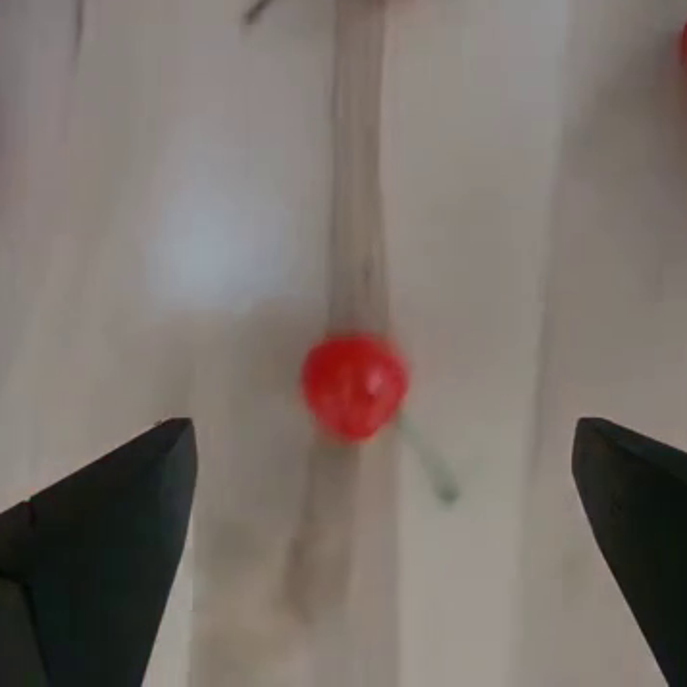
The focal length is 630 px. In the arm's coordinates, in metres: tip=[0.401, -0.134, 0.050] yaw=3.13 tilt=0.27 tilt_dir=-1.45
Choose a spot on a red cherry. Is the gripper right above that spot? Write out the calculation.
Red cherry: pixel (353, 366)
Going straight down, the gripper lands at: (395, 403)
Error right in the picture ≈ -0.009 m
Error up in the picture ≈ 0.008 m
Picture right, in the arm's axes = (cos(yaw), sin(yaw)) = (cos(3.13), sin(3.13)) = (-1.000, 0.012)
Picture up, in the arm's axes = (-sin(yaw), cos(yaw)) = (-0.012, -1.000)
Move = error right × picture right + error up × picture up = -0.009 × (-1.000, 0.012) + 0.008 × (-0.012, -1.000) = (0.009, -0.008) m
Goal = tip + move = (0.401, -0.134) + (0.009, -0.008) = (0.410, -0.142) m
Length of the move = √(0.009² + (-0.008)²) = 0.012 m
Lined up (within 0.02 m)? 0.012 < 0.02, so yes
